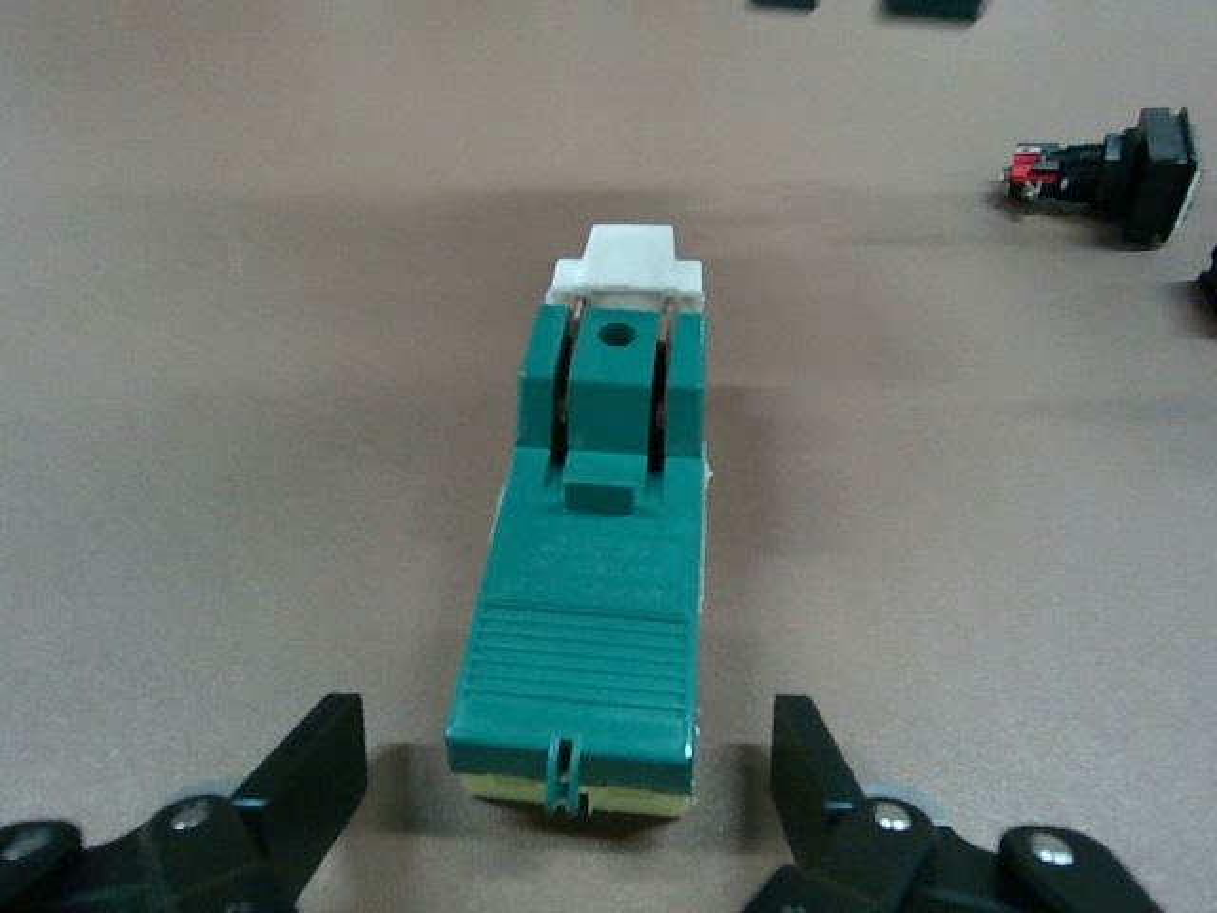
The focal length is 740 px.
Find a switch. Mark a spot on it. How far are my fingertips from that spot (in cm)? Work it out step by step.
Where the fingertips would meet: pixel (568, 743), depth ≈ 16.4 cm
Switch: pixel (592, 569), depth ≈ 14.5 cm
Forward = object depth - fingertip depth = 14.5 - 16.4 = -1.9 cm
Right of the fingertips ≈ 0.6 cm
Down from the fingertips ≈ -4.2 cm
Straight-line distance = sqrt(forward^2 + right^2 + down^2) = sqrt((-1.9)^2 + 0.6^2 + (-4.2)^2) = 4.6 cm
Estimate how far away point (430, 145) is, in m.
0.347
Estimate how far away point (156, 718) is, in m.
0.157
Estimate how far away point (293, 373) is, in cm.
23.4
